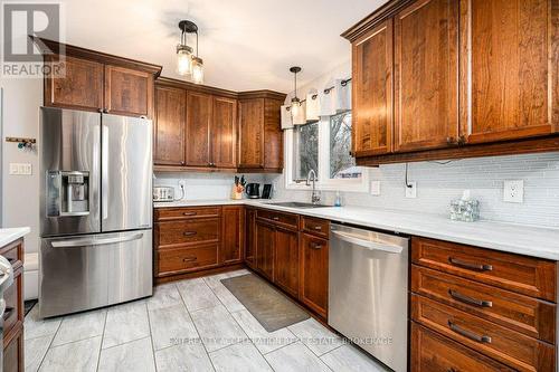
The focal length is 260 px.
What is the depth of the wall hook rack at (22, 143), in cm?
260.4
